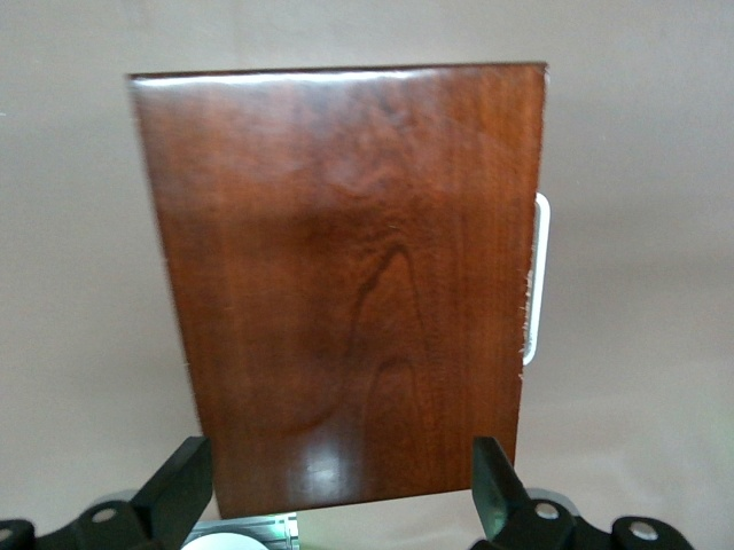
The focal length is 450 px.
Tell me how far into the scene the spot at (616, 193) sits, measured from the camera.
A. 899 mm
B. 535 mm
B
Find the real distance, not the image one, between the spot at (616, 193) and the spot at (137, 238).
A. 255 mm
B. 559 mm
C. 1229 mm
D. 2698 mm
B
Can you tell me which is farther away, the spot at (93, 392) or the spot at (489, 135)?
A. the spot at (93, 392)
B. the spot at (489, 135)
A
